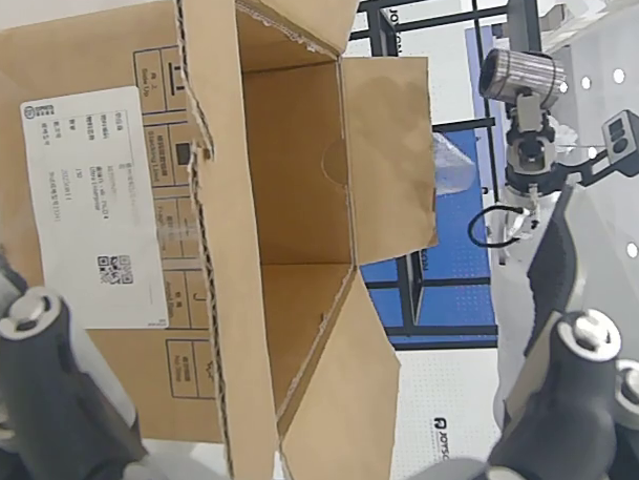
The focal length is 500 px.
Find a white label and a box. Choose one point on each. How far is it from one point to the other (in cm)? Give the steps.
White label: at (86, 143), depth ~ 26.3 cm
Box: at (137, 162), depth ~ 25.8 cm
Offset across the image ~ 3.1 cm
Depth offset = 26.3 - 25.8 = 0.5 cm
Distance = sqrt(offset across the image**2 + depth offset**2) = sqrt(3.1**2 + 0.5**2) = 3.1 cm
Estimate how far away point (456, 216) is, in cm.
327.5
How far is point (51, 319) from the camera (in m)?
0.082
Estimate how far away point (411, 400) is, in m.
3.440
